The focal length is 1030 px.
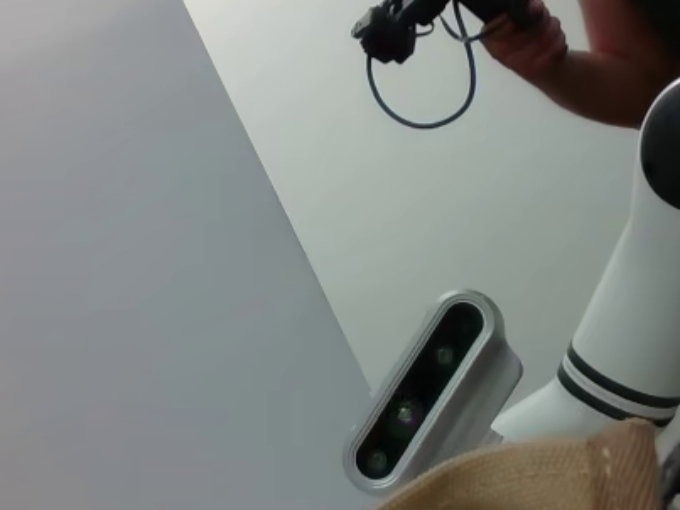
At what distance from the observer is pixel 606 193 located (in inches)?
67.47

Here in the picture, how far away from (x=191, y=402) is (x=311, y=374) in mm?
93

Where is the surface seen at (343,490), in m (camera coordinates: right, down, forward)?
(0.002, 0.175, 0.763)

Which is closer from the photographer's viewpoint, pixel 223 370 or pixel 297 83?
pixel 223 370

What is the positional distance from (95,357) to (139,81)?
0.22 m

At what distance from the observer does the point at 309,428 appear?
769 mm

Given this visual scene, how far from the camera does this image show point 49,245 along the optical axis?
0.79 m

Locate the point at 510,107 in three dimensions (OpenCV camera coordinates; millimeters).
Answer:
(283, -246, 1733)

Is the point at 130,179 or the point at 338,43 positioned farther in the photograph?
the point at 338,43

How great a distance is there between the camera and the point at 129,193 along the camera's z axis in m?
0.79

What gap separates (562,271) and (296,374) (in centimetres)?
101.1

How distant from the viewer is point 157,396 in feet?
2.54

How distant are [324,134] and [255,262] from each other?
98.9 centimetres

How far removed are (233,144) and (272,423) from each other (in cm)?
21.6

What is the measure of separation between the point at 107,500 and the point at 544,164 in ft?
3.72

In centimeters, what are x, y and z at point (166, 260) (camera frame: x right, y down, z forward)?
(-13.4, 0.5, 78.5)

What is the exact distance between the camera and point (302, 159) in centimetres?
174.7

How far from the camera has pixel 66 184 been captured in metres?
0.79

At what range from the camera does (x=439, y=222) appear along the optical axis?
1719 millimetres

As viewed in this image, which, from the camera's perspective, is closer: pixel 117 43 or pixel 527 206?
pixel 117 43

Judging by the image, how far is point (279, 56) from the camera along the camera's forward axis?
1776 mm
